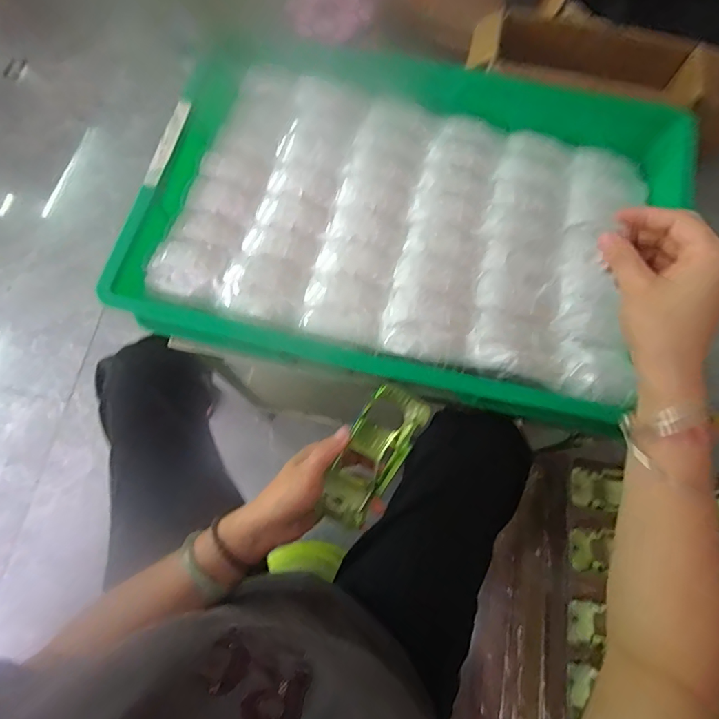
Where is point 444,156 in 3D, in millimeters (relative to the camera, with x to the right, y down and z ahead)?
(97, -231, 506)

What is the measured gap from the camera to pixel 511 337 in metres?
0.422

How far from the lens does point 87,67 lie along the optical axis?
46.66 inches

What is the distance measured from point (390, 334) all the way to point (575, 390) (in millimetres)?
185

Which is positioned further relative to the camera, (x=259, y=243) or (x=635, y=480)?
(x=259, y=243)

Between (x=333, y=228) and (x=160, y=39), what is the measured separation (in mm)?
1101

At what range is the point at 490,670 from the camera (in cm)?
74.6

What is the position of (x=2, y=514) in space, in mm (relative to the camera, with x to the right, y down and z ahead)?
(-728, 315, 908)

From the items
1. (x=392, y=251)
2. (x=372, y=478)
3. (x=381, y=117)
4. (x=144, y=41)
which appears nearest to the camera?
(x=372, y=478)

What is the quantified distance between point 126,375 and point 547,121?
58.1 cm

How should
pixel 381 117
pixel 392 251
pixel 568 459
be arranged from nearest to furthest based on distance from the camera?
pixel 392 251 < pixel 381 117 < pixel 568 459

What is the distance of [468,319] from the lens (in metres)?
0.437

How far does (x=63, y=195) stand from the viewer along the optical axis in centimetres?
111.2

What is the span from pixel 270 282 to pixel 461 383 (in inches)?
8.44

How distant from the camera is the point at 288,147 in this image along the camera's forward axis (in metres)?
0.511

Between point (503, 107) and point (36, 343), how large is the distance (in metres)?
1.046

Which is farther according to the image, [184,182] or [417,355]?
[184,182]

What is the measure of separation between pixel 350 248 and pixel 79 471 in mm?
804

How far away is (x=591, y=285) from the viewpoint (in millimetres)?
448

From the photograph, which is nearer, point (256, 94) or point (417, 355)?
point (417, 355)

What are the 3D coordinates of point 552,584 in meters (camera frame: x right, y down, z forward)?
(0.252, 0.293, 0.580)

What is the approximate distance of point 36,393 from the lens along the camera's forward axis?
979mm

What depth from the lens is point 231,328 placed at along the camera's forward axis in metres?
0.437
